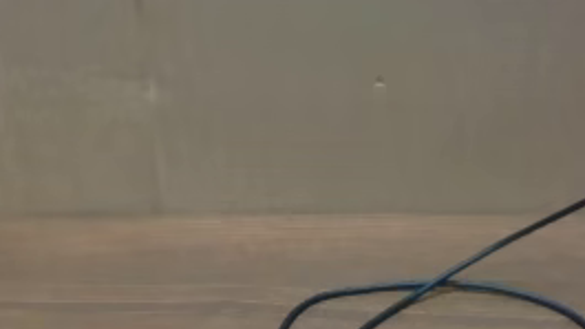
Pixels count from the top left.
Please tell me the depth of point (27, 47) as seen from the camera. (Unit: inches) approximately 24.4 in
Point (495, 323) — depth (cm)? approximately 46.7 cm
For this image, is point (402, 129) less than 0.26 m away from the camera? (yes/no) no
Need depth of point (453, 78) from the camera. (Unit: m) approximately 0.603 m
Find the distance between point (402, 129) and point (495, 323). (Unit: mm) approximately 204 mm
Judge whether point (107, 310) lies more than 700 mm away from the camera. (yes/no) no
